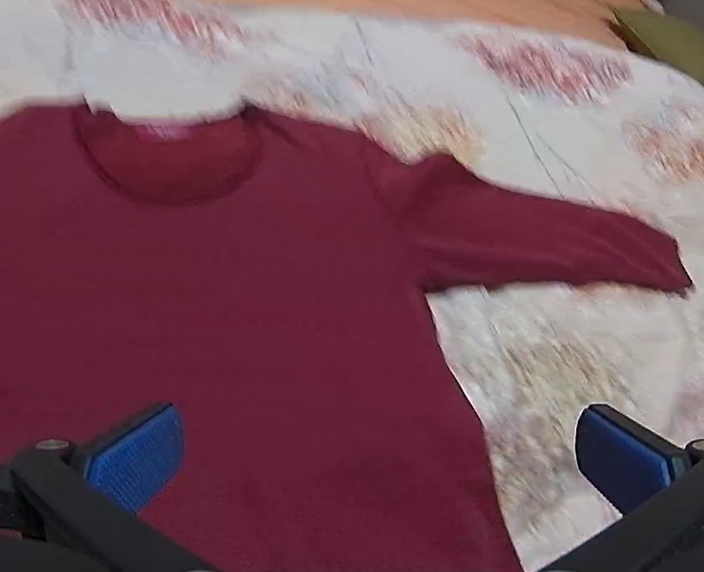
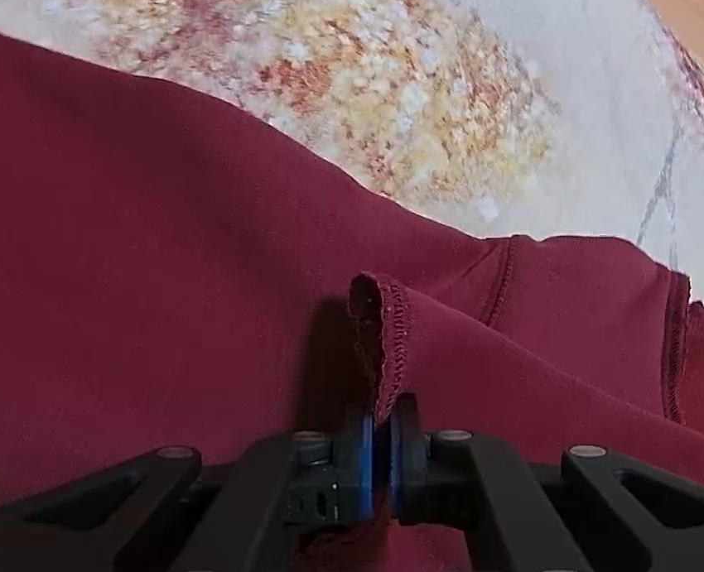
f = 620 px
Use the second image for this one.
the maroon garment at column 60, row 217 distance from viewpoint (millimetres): 169
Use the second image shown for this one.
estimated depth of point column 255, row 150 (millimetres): 195
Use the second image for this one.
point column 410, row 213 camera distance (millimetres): 216
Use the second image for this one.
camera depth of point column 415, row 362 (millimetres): 150
